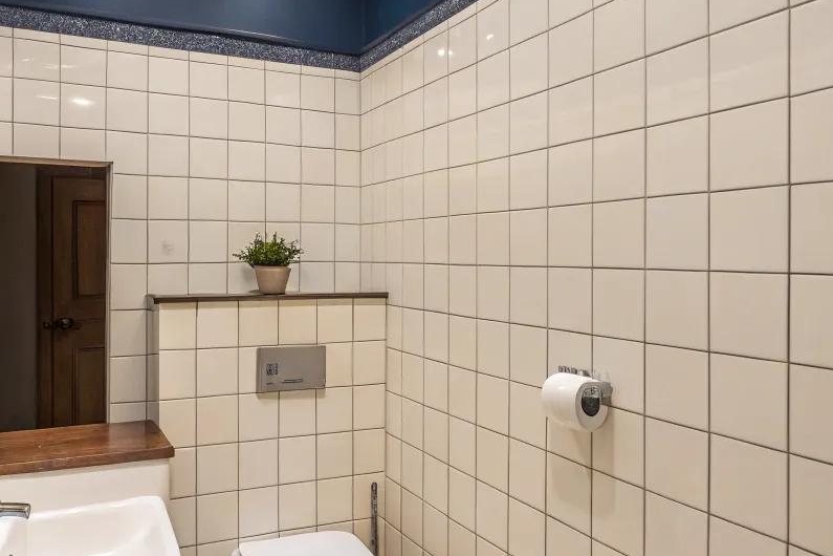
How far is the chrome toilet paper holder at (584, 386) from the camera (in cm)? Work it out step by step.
Edges: (549, 376), (610, 404)
Real size ≈ 15.3 cm
Size in pixels = √((610 - 549)² + (404 - 376)²) = 67 px
Focal length ≈ 720 px
Depth = focal length × real size / size in pixels = 720 × 15.3 / 67 = 164.4 cm
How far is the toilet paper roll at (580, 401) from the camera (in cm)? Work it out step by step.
Edges: (541, 401), (611, 401)
Real size ≈ 15.5 cm
Size in pixels = 611 - 541 = 70 px
Depth = focal length × real size / size in pixels = 720 × 15.5 / 70 = 159.4 cm
